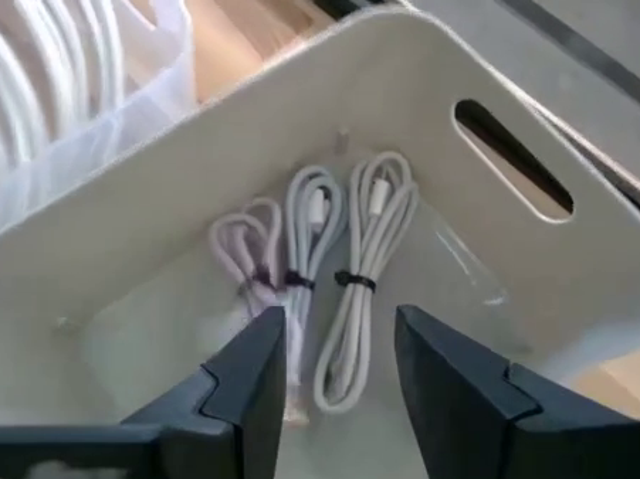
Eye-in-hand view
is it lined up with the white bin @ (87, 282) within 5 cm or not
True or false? False.
